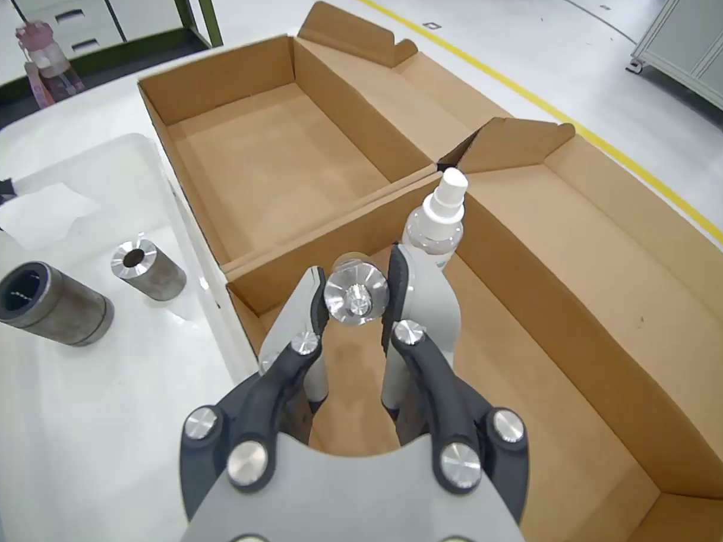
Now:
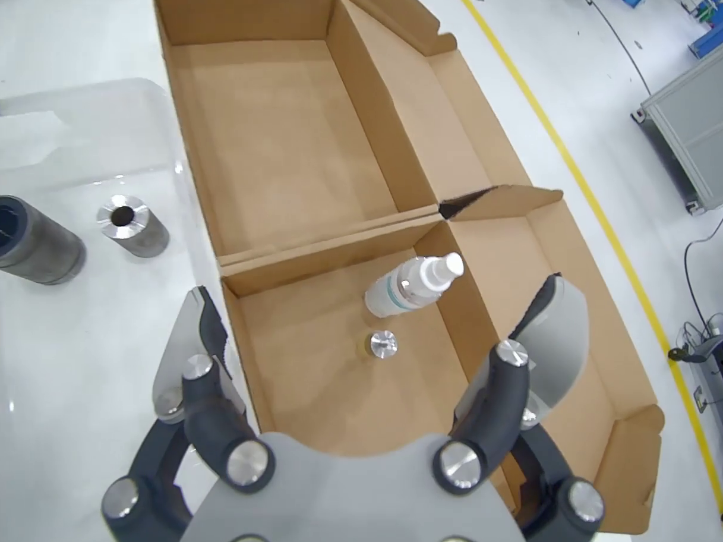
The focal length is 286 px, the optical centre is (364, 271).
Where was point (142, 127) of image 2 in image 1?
[143, 182]
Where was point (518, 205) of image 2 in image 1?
[527, 148]
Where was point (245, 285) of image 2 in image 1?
[258, 294]
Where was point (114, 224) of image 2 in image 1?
[126, 266]
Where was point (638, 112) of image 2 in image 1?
[632, 64]
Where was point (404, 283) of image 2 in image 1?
[414, 235]
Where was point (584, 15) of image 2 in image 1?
[541, 3]
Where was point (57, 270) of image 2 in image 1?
[85, 326]
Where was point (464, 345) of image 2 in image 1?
[520, 307]
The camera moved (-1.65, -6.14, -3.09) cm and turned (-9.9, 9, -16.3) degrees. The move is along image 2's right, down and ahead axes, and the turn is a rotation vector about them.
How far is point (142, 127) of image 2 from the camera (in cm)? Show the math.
Match in image 1: (143, 182)
Lens distortion: too large to triangulate
Estimated depth ≈ 24.1 cm
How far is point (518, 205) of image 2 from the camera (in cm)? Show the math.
Match in image 1: (527, 148)
Lens distortion: too large to triangulate
Estimated depth ≈ 35.3 cm
